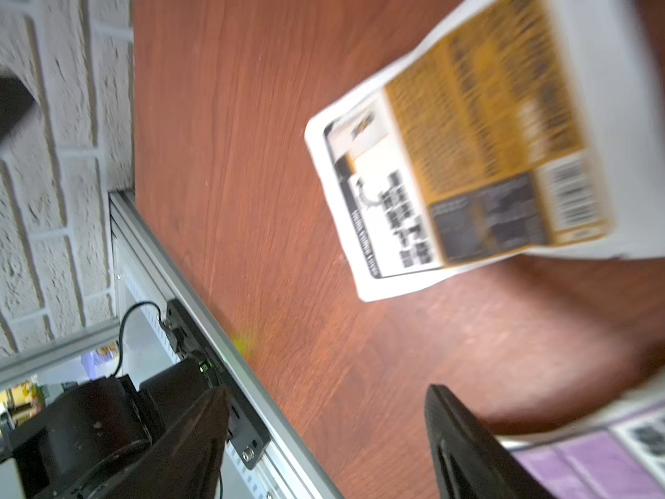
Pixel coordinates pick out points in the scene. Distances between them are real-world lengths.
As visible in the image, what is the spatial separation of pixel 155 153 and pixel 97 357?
21.60 inches

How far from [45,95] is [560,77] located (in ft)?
1.587

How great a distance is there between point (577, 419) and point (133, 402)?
32.5cm

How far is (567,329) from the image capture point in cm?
10.7

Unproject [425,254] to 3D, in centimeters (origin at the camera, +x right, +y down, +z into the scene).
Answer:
(4.3, 0.2, 13.0)

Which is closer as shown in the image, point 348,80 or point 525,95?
point 525,95

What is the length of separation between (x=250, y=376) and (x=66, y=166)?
1.200 ft

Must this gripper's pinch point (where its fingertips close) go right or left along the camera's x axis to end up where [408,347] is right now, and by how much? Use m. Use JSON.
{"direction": "right", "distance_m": 0.042}

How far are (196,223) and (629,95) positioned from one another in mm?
289

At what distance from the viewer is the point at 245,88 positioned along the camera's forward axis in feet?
0.581

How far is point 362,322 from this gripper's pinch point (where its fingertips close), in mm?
76

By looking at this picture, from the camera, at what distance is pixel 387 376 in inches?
6.61

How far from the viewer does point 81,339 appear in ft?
1.784

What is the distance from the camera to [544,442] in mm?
115

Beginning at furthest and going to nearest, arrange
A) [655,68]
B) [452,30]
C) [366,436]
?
[366,436] → [452,30] → [655,68]

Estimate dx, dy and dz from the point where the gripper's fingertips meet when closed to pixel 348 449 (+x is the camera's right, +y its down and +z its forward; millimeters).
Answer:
(12, 89, 114)

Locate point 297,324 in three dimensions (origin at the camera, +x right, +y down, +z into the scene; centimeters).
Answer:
(-2.7, 5.2, 20.9)

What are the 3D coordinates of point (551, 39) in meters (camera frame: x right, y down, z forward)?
(0.070, -0.062, 0.089)

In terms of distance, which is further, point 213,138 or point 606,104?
point 213,138

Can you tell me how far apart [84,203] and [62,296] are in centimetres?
17.8

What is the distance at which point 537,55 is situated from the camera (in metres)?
0.092

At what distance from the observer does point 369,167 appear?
135 millimetres

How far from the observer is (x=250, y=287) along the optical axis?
0.237 metres

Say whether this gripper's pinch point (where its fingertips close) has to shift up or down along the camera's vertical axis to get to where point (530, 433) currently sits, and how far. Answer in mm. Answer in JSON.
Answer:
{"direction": "down", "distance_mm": 25}

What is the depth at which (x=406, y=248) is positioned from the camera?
0.134m

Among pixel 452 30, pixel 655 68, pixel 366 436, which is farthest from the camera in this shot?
pixel 366 436
